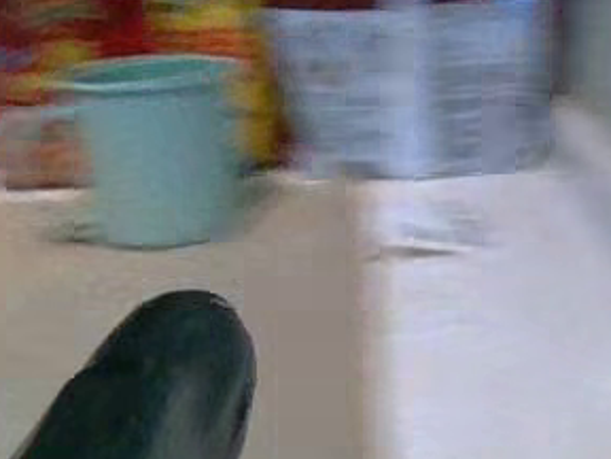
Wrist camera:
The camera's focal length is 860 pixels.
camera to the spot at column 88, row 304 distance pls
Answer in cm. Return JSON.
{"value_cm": 37.3}
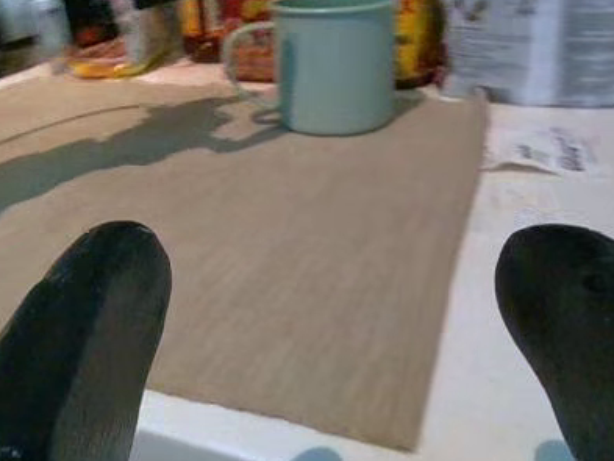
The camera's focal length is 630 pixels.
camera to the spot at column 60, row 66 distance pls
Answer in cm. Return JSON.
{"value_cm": 57.7}
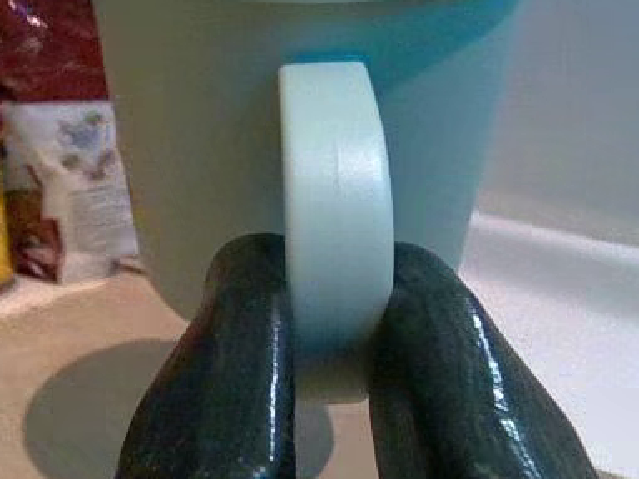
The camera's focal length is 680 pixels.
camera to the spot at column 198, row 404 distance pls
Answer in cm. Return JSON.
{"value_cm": 6.3}
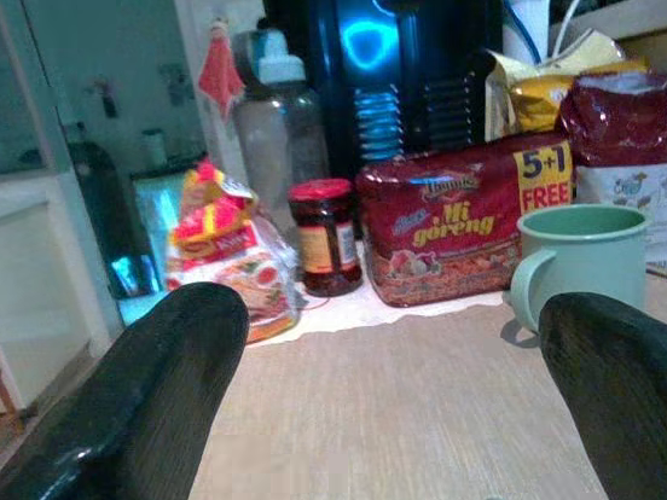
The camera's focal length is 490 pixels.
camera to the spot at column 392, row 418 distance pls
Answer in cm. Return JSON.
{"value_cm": 29.5}
